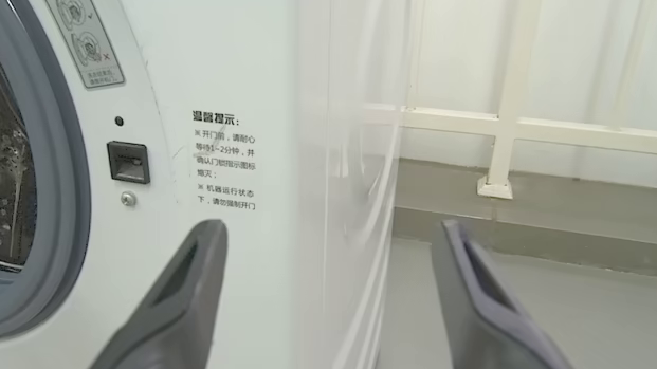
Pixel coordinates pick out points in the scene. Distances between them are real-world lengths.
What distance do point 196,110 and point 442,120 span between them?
845 mm

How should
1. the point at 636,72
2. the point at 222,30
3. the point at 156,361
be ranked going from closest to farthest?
the point at 156,361 → the point at 222,30 → the point at 636,72

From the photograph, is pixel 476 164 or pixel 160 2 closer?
pixel 160 2

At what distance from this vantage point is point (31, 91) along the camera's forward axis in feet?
0.833

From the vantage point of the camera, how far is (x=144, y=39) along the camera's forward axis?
0.686 ft

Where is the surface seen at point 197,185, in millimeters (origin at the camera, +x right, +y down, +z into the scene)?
(-60, 0, 235)

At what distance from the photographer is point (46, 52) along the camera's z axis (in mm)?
247

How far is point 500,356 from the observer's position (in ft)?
0.242

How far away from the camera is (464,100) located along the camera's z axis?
3.461 ft

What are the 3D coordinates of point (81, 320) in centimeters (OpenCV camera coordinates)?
(-15.5, 8.5, 32.5)

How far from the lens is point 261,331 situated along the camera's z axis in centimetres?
26.3

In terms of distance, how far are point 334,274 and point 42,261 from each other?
0.174m

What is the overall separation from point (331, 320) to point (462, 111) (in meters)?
0.793

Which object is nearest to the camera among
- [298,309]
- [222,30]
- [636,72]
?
[222,30]

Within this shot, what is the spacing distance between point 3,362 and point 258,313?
233 mm

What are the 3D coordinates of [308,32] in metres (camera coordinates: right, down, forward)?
(-0.009, -0.061, 0.204)

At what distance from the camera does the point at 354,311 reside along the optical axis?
429mm

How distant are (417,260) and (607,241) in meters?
0.349

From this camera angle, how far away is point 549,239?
98.4cm

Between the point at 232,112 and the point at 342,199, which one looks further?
the point at 342,199

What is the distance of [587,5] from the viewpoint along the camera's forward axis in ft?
3.150

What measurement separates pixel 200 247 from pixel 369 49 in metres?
0.257

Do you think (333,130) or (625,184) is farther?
(625,184)
